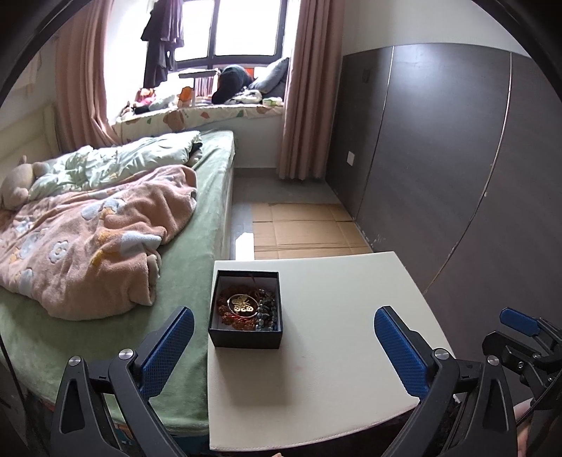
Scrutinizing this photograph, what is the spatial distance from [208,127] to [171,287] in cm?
155.2

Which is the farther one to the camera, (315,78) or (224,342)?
(315,78)

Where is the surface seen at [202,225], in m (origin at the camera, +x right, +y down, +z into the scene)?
(-0.211, -0.049, 0.543)

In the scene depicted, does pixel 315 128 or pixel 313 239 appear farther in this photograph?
pixel 315 128

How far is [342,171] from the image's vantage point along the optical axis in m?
1.536

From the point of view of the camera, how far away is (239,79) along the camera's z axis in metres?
1.544

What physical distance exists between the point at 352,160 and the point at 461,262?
1.036 m

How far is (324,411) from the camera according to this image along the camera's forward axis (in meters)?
0.233

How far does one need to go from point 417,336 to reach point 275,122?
71.13 inches

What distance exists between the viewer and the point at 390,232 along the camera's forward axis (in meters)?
1.025

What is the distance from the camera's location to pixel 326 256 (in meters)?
1.148

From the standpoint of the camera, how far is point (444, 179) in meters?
0.633

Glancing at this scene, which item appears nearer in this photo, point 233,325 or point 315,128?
point 233,325

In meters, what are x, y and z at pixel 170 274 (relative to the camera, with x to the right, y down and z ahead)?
(-0.232, 0.062, 0.401)

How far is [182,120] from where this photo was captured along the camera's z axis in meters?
1.397

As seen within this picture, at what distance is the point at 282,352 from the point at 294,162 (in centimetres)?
158.7

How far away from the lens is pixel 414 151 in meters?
0.779

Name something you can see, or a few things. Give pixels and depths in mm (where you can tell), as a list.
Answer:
- cream tabletop (334, 352): 313 mm
- pink fleece blanket (88, 243)
- bed (197, 281): 399 mm
- round gold pendant (241, 304): 340 mm
